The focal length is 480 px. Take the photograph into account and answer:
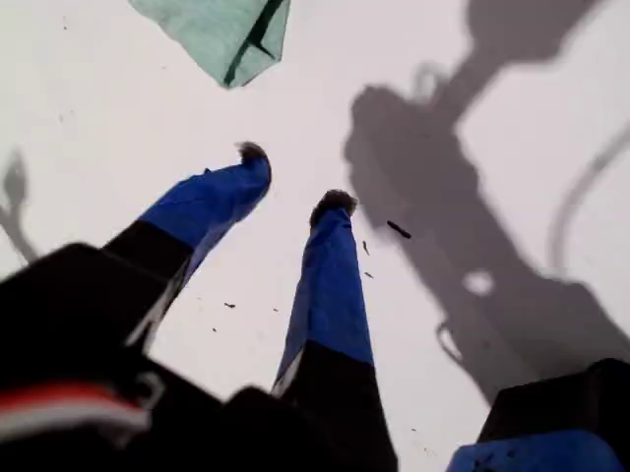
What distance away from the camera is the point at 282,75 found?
0.30 metres

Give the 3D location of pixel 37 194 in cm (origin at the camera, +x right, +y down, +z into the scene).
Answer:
(-27.8, -4.3, 49.6)

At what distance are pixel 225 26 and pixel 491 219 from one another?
0.20 m

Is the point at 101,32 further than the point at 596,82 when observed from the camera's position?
Yes

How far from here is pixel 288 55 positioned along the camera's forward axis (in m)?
0.29

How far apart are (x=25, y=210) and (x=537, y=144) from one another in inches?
19.82

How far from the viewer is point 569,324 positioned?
0.757 feet

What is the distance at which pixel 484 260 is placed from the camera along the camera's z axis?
0.812 feet

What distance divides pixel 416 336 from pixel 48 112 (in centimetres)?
39.1

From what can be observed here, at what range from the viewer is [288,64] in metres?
0.29

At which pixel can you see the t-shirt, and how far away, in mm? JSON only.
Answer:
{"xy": [220, 34], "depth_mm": 306}

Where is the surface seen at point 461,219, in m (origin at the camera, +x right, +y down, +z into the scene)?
(0.077, -0.009, 0.250)

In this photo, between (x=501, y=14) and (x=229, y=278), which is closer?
(x=501, y=14)

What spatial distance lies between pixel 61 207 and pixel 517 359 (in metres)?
0.43

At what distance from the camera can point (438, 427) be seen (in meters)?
0.28

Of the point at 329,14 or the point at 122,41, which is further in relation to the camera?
the point at 122,41

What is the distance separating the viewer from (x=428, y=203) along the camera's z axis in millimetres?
259

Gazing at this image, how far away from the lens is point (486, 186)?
24.0cm
